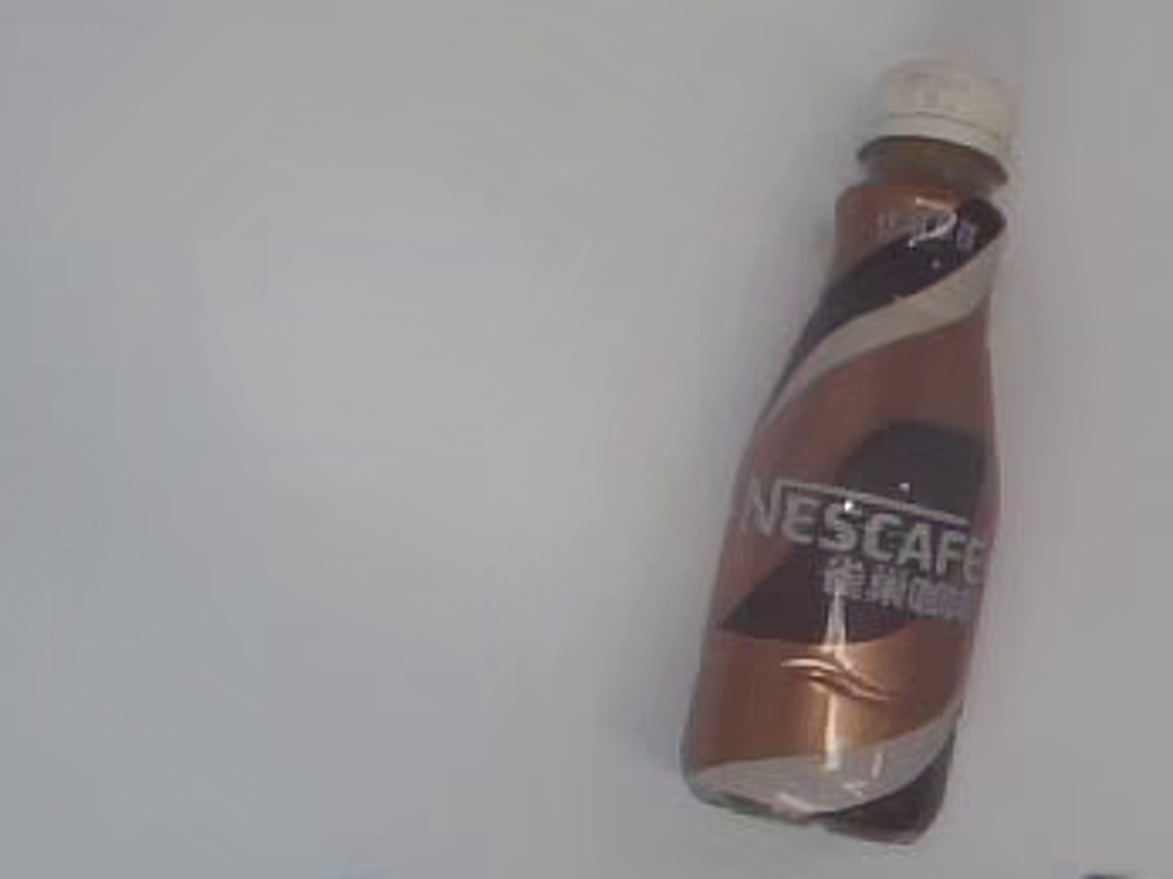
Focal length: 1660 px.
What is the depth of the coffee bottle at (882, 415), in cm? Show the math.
Actual span: about 16.3 cm
Opposite edges: (804, 818), (951, 65)
Span in pixels = sqrt((951 - 804)^2 + (818 - 65)^2) = 767 px
Depth = focal length * actual span / span in pixels = 1660 * 16.3 / 767 = 35.3 cm
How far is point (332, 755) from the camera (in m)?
0.388
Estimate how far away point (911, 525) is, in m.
0.338
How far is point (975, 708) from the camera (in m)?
0.393
